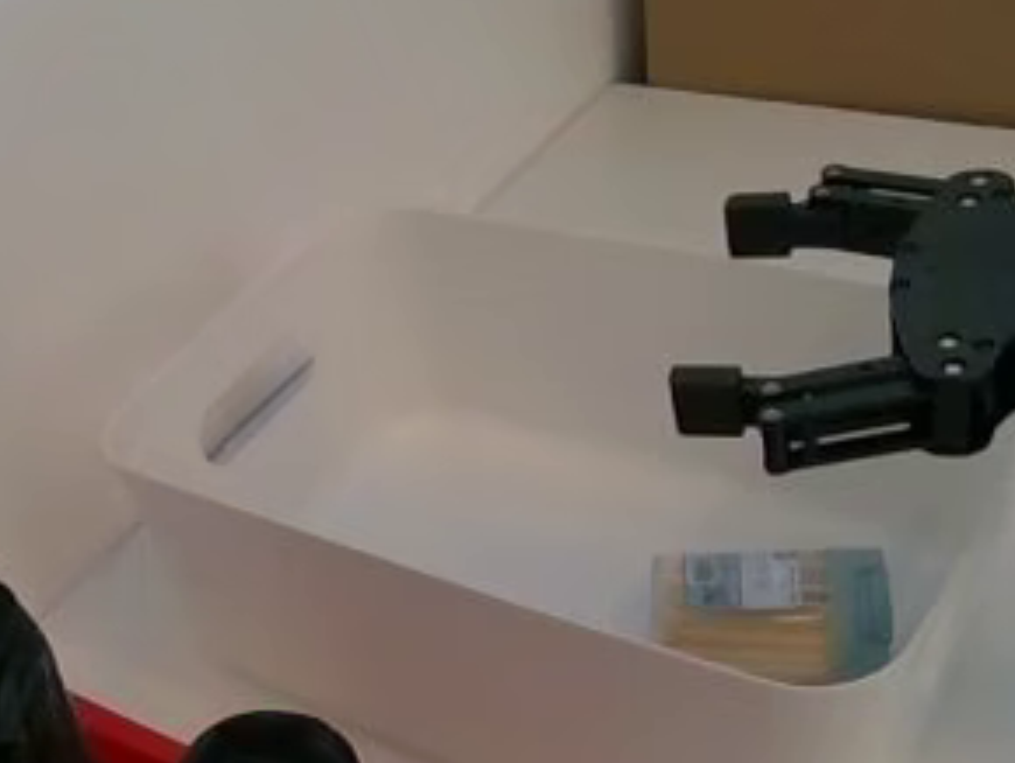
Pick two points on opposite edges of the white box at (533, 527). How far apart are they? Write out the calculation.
Actual span ~ 21.7 cm
Endpoints: (441, 759), (646, 245)
Span in the image = sqrt((646 - 441)**2 + (759 - 245)**2) = 553 px
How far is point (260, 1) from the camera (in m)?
0.635
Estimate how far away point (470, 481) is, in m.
0.631
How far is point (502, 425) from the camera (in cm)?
64.2
